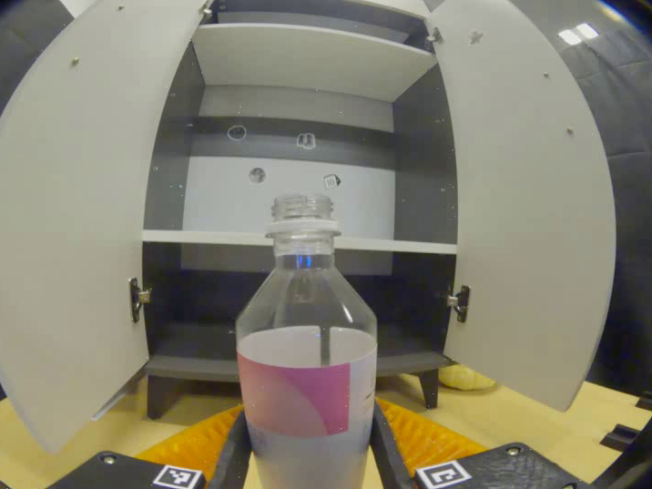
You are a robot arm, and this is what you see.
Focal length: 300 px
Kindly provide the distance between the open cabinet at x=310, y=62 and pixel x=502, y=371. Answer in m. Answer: 0.713
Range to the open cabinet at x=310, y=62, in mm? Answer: 510
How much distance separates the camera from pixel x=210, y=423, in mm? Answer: 104
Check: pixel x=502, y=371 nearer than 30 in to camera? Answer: yes
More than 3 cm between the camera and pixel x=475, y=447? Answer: yes
